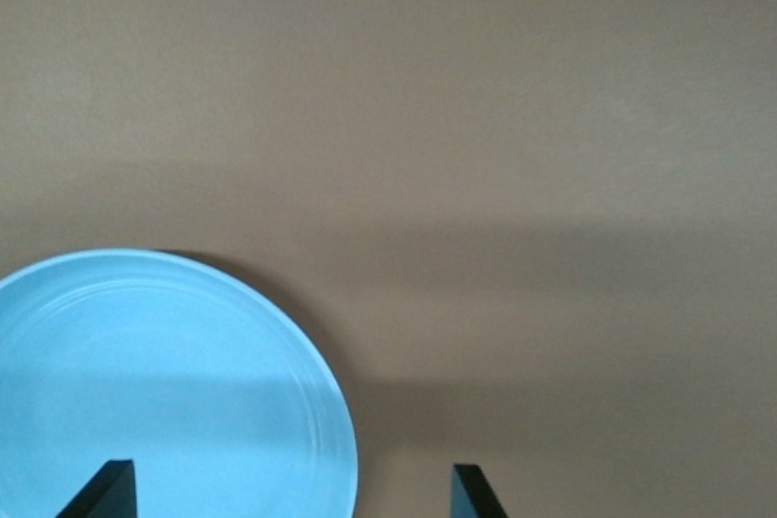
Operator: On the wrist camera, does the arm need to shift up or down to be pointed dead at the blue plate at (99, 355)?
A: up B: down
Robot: A
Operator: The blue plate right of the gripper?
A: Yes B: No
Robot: B
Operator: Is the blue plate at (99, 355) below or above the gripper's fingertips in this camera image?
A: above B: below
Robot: A
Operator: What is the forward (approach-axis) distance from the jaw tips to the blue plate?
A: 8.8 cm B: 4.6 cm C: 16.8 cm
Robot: A
